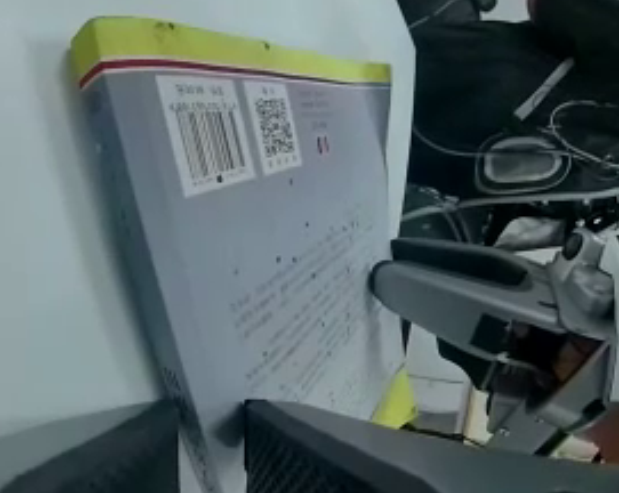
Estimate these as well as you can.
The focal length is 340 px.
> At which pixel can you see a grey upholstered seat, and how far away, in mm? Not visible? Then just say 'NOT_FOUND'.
NOT_FOUND
> Between the surface at x=1, y=204 and the surface at x=147, y=391, which is at greater depth?
the surface at x=147, y=391
> Where in the image do you see a grey book, and how far from the camera (in mm)? Not visible? Then just say 'NOT_FOUND'.
x=266, y=227, 122 millimeters
